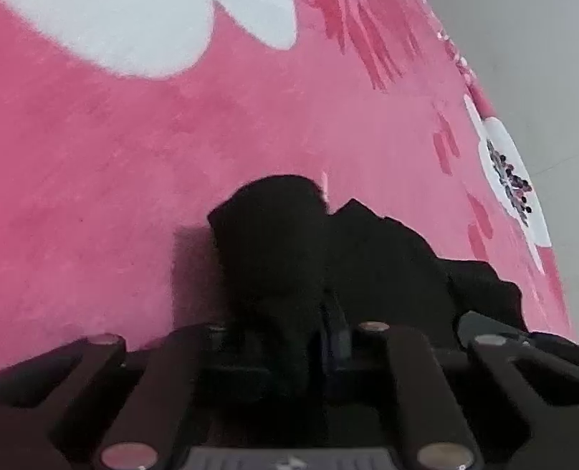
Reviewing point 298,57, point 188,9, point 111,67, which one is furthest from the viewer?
point 298,57

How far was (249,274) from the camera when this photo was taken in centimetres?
12.5

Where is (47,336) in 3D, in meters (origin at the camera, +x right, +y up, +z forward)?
(-0.046, -0.020, 0.095)

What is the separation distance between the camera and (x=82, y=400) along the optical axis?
7.6 centimetres

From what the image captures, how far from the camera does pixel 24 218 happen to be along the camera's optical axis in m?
0.101

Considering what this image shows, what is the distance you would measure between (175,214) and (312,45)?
0.575 ft

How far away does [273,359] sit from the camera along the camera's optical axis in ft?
0.362

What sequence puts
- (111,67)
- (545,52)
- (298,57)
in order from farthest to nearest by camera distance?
(545,52) → (298,57) → (111,67)

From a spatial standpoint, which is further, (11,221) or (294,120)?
(294,120)

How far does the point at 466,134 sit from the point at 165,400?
564mm

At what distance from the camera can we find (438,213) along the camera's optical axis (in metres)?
0.353

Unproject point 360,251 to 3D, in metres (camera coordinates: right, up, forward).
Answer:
(0.027, -0.006, 0.200)

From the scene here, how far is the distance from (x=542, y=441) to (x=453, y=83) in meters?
0.646

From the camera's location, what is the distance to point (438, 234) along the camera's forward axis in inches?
13.05

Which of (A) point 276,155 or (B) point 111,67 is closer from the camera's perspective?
(B) point 111,67

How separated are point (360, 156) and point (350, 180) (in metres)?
0.030

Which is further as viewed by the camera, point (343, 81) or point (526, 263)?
point (526, 263)

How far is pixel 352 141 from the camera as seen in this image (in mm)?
271

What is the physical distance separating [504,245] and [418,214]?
225mm

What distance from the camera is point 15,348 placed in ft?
0.290

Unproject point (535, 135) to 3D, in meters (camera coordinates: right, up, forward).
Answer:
(0.687, 0.266, 1.363)

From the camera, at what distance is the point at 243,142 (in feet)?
0.600

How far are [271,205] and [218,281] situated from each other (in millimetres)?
26
